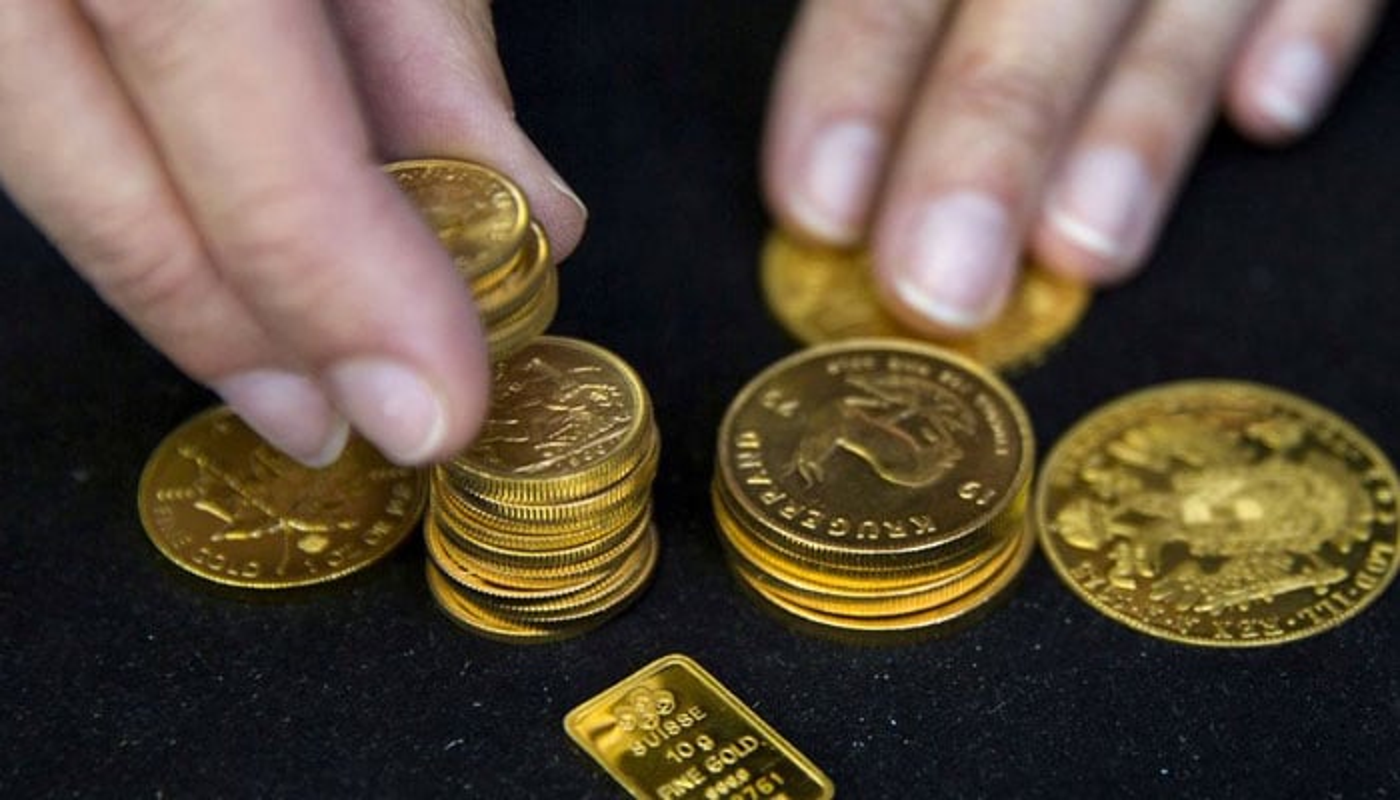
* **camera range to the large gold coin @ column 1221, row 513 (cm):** 31.6
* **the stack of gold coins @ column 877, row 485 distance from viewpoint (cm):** 30.7
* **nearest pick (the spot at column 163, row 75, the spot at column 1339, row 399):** spot at column 163, row 75
